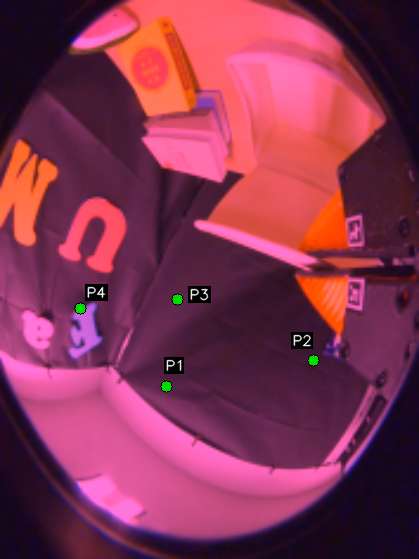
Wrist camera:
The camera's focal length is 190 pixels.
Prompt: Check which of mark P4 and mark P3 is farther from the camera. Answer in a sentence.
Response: Between mark P3 and mark P4, the one that lies farther from the camera is mark P3.

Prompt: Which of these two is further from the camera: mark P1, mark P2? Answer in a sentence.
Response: Of mark P1 and mark P2, the one with the larger depth is mark P1.

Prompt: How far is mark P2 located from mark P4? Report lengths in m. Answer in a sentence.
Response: The segment joining mark P2 and mark P4 has a length of 1.419 metres.

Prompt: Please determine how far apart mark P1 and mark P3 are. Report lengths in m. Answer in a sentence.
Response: Taking depth into account, mark P1 and mark P3 are 0.617 metres apart.

